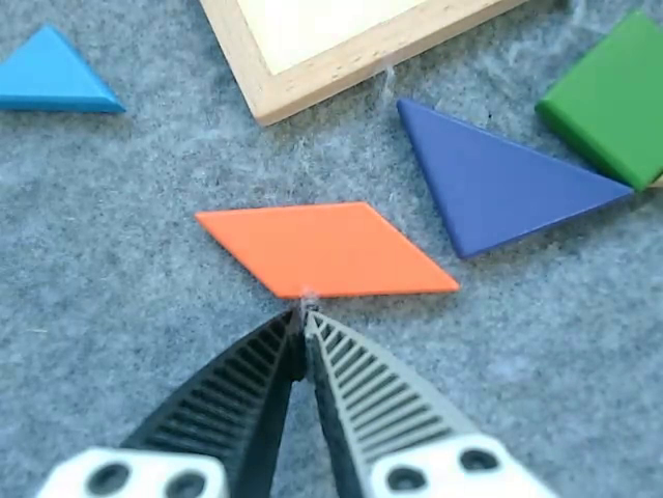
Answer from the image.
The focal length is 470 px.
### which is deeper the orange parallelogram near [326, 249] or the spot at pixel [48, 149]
the spot at pixel [48, 149]

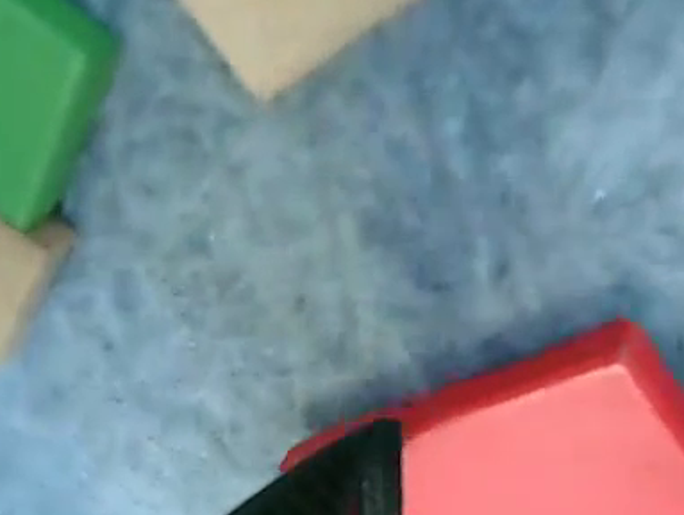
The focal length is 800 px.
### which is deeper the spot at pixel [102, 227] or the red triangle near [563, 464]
the spot at pixel [102, 227]

